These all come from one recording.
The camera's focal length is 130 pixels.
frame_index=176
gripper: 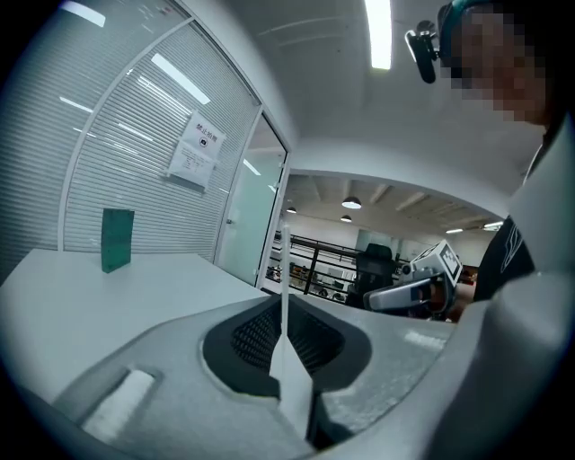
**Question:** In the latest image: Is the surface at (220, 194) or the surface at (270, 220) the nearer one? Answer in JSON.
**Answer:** {"estimate": "surface at (220, 194)"}

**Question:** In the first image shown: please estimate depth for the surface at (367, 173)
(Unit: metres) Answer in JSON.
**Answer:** {"estimate_m": 1.72}

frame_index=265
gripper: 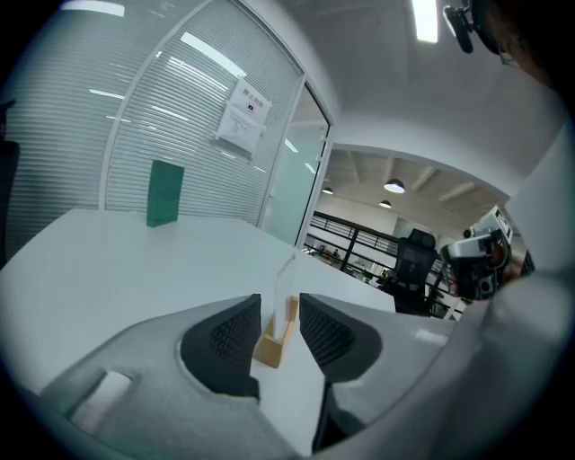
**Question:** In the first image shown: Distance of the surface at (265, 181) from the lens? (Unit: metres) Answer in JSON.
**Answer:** {"estimate_m": 1.81}

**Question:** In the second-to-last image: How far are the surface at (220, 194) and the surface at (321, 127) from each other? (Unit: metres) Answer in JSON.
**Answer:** {"estimate_m": 2.21}

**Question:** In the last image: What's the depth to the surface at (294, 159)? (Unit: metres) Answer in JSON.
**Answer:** {"estimate_m": 1.47}

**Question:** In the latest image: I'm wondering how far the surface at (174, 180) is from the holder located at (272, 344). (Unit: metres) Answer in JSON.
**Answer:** {"estimate_m": 0.66}

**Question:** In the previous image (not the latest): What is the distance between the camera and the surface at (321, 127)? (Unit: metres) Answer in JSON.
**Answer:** {"estimate_m": 2.10}

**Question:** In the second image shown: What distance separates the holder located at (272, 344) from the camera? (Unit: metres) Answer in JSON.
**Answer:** {"estimate_m": 0.15}

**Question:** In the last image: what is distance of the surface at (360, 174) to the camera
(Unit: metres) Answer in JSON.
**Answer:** {"estimate_m": 4.61}

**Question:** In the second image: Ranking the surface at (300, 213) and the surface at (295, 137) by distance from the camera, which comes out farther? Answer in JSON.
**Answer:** {"estimate": "surface at (300, 213)"}

